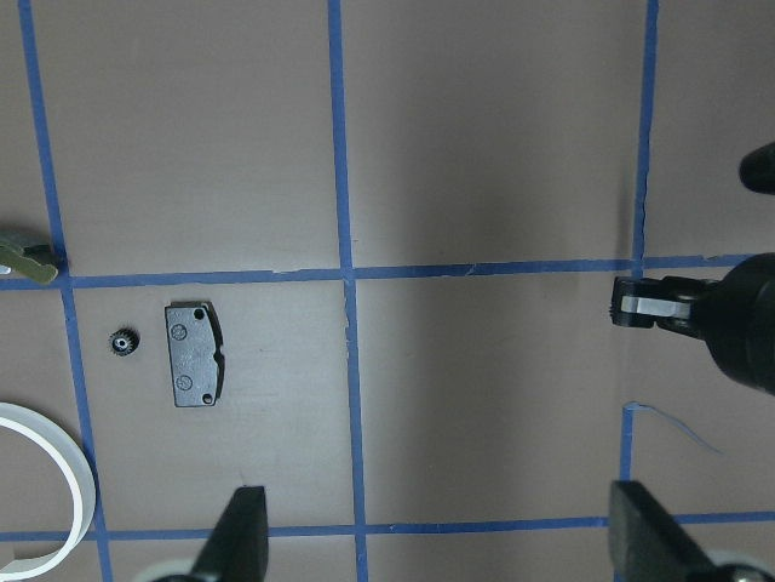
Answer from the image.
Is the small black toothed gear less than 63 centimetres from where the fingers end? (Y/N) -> Y
